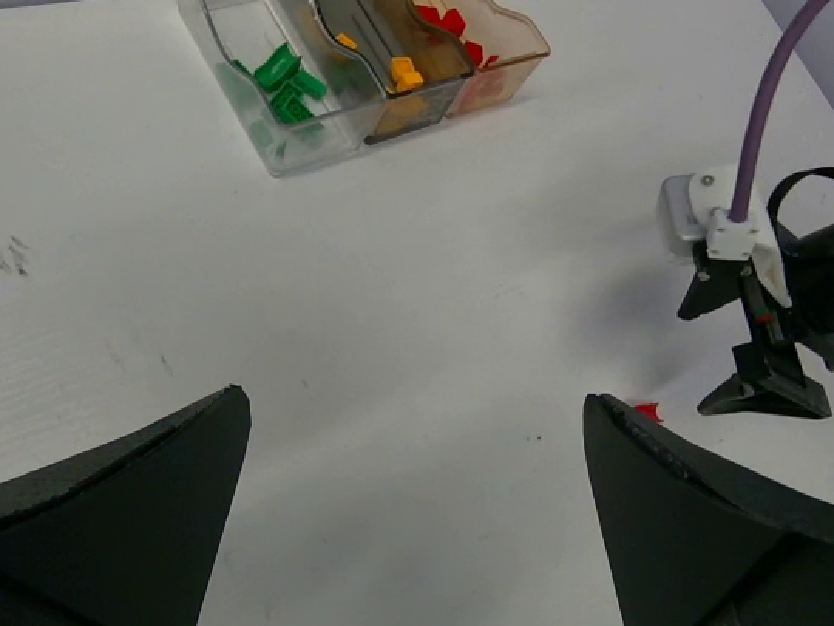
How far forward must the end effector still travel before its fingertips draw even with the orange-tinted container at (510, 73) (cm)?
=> Still 38.3 cm.
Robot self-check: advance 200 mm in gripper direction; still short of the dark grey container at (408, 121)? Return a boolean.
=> True
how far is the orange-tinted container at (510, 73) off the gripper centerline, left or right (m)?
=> Something like 0.058 m right.
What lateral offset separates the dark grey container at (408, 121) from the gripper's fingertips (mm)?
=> It comes to 21 mm left.
